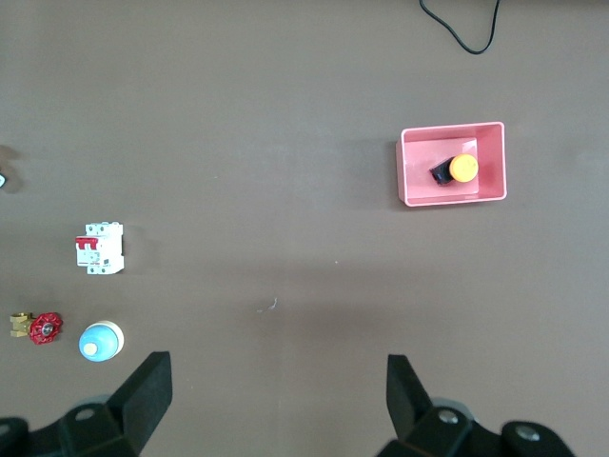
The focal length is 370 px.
Report the depth value at pixel 42,122.
A. 13.4 in B. 23.2 in C. 7.7 in D. 40.2 in
-> B.
Report the depth value at pixel 490,114.
A. 41.9 in B. 22.6 in
-> B.
Report the depth value at pixel 407,51.
A. 22.4 in B. 8.7 in C. 14.0 in
-> A.
Report the depth value at pixel 112,224.
A. 22.6 in B. 42.2 in
-> A.
Report the depth value at pixel 484,296.
A. 51.0 in B. 5.0 in C. 10.9 in D. 23.5 in
-> D.
